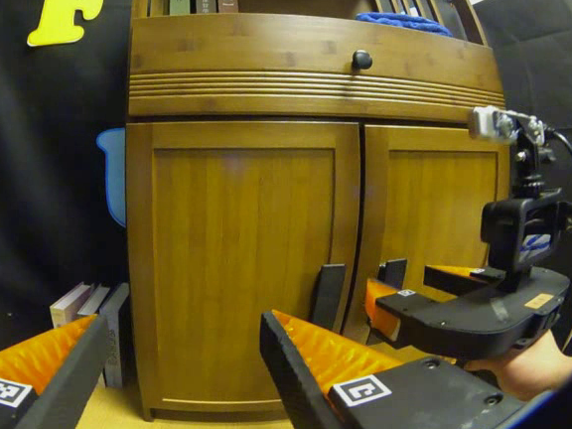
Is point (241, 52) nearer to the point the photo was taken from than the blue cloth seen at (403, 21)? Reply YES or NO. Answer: YES.
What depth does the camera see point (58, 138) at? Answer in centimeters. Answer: Approximately 64.2 centimeters.
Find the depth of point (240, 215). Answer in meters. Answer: Approximately 0.378 meters.
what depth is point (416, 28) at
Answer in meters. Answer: Approximately 0.437 meters.
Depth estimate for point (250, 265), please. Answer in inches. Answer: Approximately 15.5 inches.
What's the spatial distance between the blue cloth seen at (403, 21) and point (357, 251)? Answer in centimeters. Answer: Approximately 44.5 centimeters.
